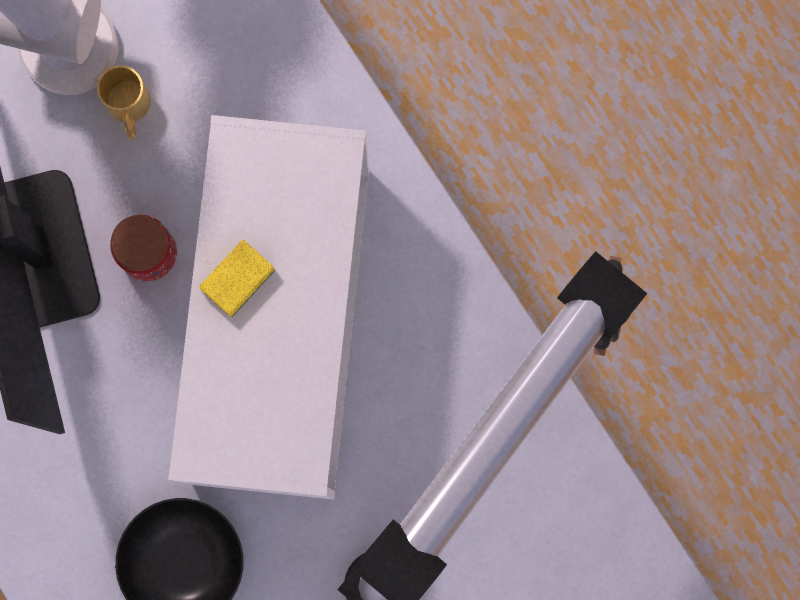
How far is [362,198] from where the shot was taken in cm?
268.1

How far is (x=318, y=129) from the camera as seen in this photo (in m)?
2.428

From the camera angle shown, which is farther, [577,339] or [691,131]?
[691,131]

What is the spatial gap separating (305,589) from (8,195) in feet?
2.349

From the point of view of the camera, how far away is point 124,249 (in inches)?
101.71

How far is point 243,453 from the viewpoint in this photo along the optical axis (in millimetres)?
2376

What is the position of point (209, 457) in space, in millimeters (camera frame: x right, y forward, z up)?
(-246, 2375, -203)

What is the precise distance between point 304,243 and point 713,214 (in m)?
1.272

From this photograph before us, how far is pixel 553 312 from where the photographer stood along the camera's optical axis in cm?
343.7

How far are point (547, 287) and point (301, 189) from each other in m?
1.108

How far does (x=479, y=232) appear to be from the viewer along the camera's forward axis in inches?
136.07

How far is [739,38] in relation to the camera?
11.487ft

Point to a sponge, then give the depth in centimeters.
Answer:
(237, 278), 237.6 centimeters

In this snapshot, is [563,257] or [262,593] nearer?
[262,593]

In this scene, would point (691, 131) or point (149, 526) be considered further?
point (691, 131)

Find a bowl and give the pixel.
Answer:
(179, 553)

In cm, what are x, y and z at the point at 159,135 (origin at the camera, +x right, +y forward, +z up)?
(-35.3, 270.5, 24.2)

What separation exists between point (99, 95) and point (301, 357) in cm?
53.0

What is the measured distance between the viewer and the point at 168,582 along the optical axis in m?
2.621
